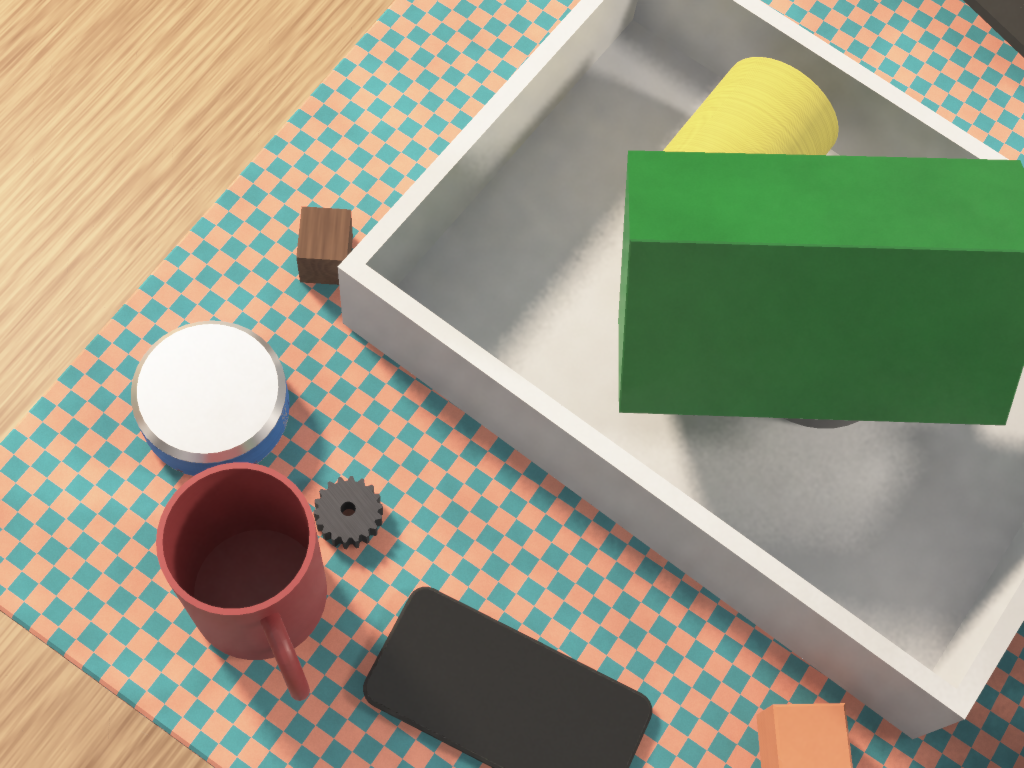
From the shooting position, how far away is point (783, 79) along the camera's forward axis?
0.798 metres

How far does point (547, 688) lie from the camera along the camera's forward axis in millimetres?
742

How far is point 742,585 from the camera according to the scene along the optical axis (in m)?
0.737

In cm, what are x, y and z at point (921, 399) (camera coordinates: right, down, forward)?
(21.1, 0.8, 71.0)

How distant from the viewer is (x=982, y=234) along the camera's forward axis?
0.659m

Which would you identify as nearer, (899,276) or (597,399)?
(899,276)

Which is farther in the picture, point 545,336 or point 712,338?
point 545,336

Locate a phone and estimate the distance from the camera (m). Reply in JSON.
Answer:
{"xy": [501, 691], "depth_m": 0.739}

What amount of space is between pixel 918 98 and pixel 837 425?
0.814ft

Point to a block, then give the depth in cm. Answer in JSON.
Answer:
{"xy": [323, 243], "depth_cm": 80.3}

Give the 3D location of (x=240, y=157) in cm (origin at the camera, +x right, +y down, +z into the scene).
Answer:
(-31.7, -26.5, 161.2)

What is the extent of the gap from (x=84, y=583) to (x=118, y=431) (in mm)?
89

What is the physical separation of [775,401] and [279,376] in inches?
10.71

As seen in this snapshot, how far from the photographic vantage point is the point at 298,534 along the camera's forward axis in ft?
2.448

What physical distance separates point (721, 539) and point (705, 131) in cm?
23.7

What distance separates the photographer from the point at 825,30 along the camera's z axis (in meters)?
0.928

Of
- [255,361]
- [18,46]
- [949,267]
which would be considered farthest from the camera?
[18,46]

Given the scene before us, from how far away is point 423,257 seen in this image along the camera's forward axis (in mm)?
838

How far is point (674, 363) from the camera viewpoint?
70.4cm
